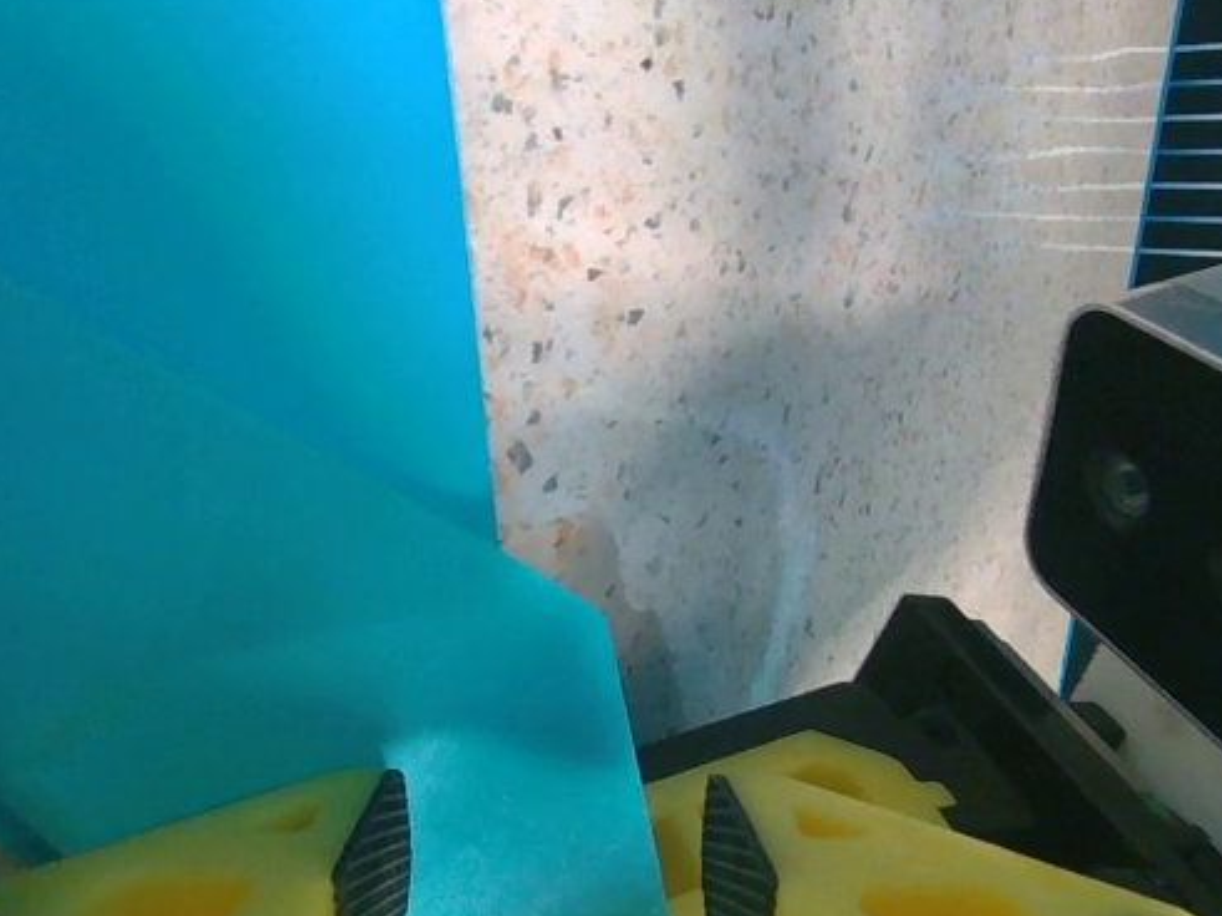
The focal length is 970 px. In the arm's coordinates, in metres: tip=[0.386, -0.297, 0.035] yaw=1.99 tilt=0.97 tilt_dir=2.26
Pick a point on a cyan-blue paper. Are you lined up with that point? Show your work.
Cyan-blue paper: pixel (207, 160)
Where the gripper would land if lowered vertically: (493, 787)
Error right in the image ≈ -0.018 m
Error up in the image ≈ 0.061 m
Image right, in the arm's axes = (cos(yaw), sin(yaw)) = (cos(1.99), sin(1.99)) = (-0.407, 0.913)
Image up, in the arm's axes = (-sin(yaw), cos(yaw)) = (-0.913, -0.407)
Move = error right * image right + error up * image up = -0.018 * (-0.407, 0.913) + 0.061 * (-0.913, -0.407) = (-0.048, -0.041) m
Goal = tip + move = (0.386, -0.297) + (-0.048, -0.041) = (0.338, -0.338) m
Distance to move = sqrt((-0.048)^2 + (-0.041)^2) = 0.063 m
Lined up (within 0.02 m)? 0.063 >= 0.02, so no
